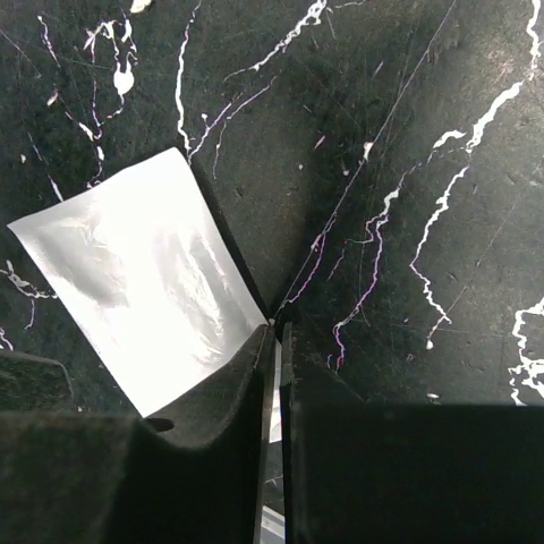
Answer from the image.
the small white packet distance to camera - 5.9in.
left or right the small white packet - Left.
